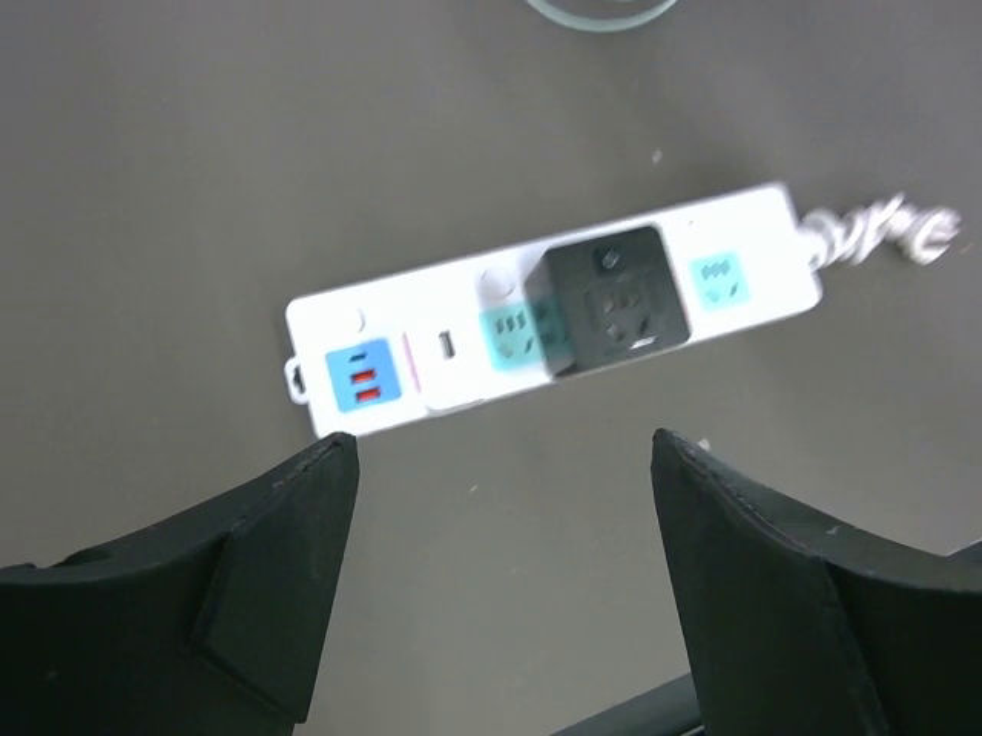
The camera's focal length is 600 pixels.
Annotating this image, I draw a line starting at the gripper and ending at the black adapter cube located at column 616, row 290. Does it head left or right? Right
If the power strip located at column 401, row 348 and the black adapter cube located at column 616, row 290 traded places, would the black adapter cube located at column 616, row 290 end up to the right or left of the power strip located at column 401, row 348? Left
